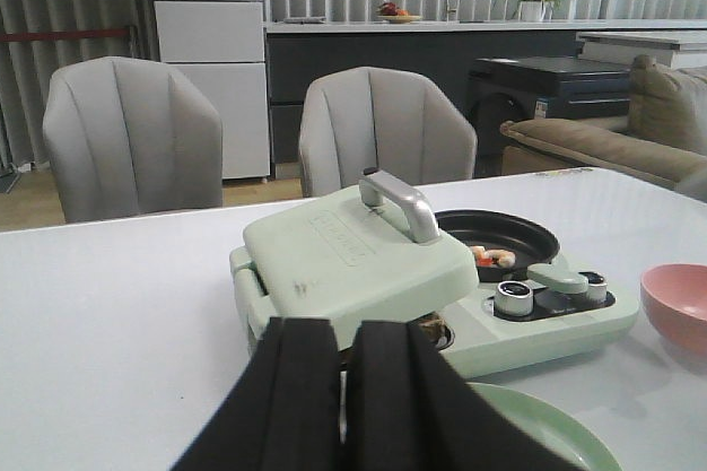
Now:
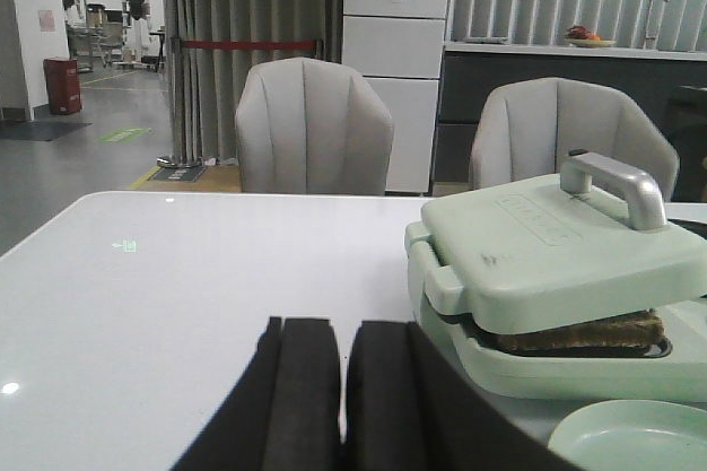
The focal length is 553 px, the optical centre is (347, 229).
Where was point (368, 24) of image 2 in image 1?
[183, 9]
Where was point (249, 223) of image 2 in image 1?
[68, 261]
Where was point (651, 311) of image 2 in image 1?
[433, 312]
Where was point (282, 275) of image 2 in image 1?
[111, 316]
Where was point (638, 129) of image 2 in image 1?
[441, 110]
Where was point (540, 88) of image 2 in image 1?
[354, 78]
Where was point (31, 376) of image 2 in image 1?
out of view
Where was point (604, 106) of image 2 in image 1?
[411, 91]
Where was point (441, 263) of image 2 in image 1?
[262, 291]
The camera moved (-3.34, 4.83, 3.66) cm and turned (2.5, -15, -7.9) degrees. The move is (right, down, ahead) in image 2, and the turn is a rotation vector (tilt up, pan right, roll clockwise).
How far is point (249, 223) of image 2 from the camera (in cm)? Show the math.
Match in image 1: (68, 261)
Lens distortion: small
Corrected for the turn = (68, 261) rotated by (-2.5, 15, 7.9) degrees = (228, 256)
Disparity in y = 256 - 223 = 33 px
Pixels from centre = 256 - 229 = 27 px
Depth = (focal length * move down - pixels from centre * move ahead) / disparity = (553 * 4.83 - 27 * 3.66) / 33 = (2670.99 - 98.82) / 33 = 2572.17 / 33 = 77.9 cm
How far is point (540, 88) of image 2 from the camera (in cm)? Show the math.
Match in image 1: (354, 78)
Lens distortion: small
Corrected for the turn = (354, 78) rotated by (-2.5, 15, 7.9) degrees = (522, 110)
Disparity in y = 110 - 88 = 22 px
Pixels from centre = 110 - 229 = -119 px
Depth = (focal length * move down - pixels from centre * move ahead) / disparity = (553 * 4.83 - (-119) * 3.66) / 22 = (2670.99 - (-435.54)) / 22 = 3106.53 / 22 = 141.2 cm
